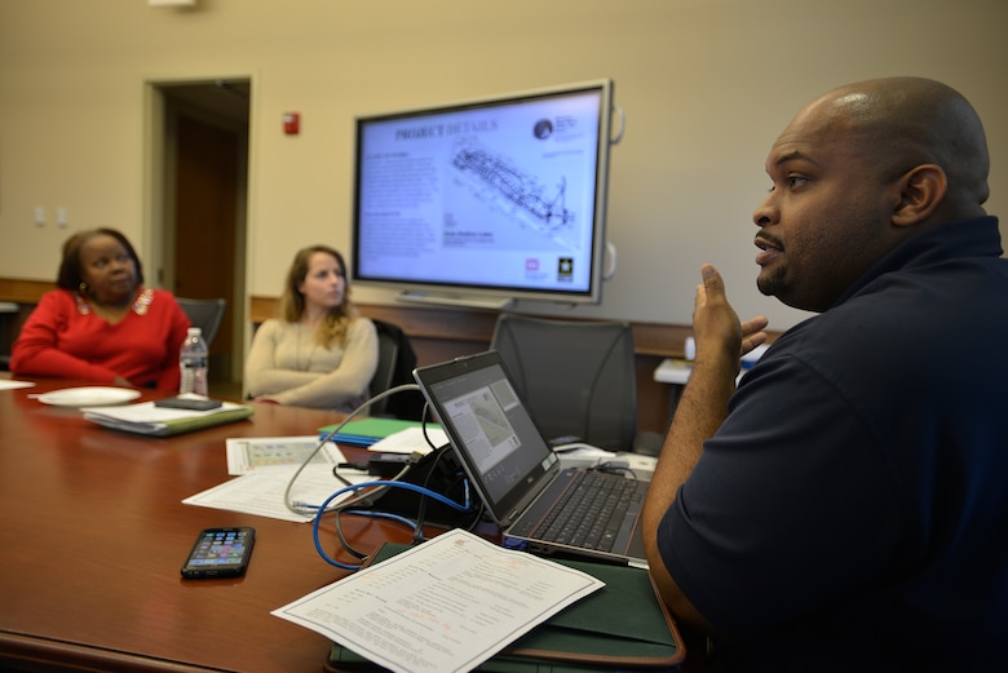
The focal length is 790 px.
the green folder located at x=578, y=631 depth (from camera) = 652 millimetres
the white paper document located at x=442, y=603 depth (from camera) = 667 millimetres
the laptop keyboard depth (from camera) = 942 millimetres
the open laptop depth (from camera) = 1021 millimetres
